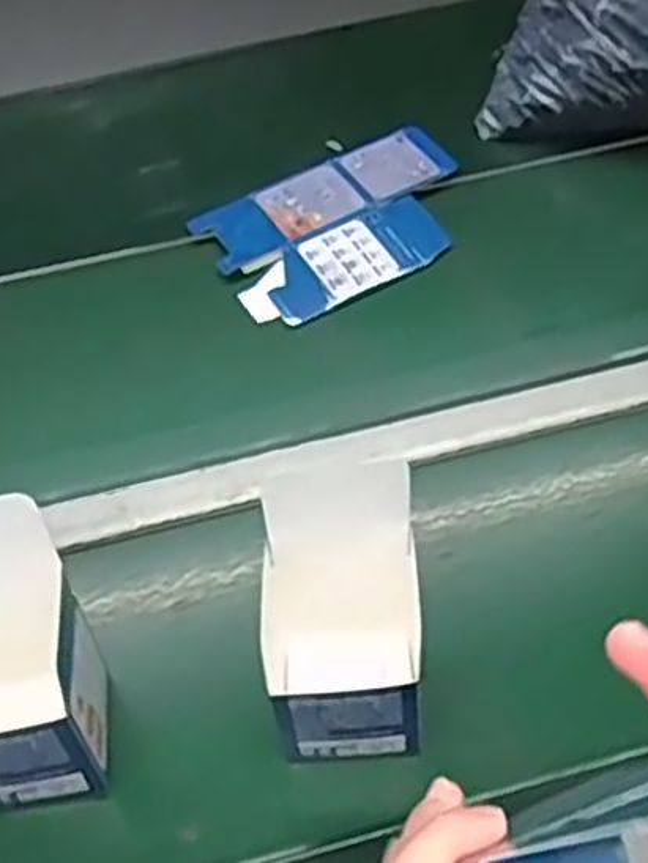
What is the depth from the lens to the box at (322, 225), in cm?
91.8
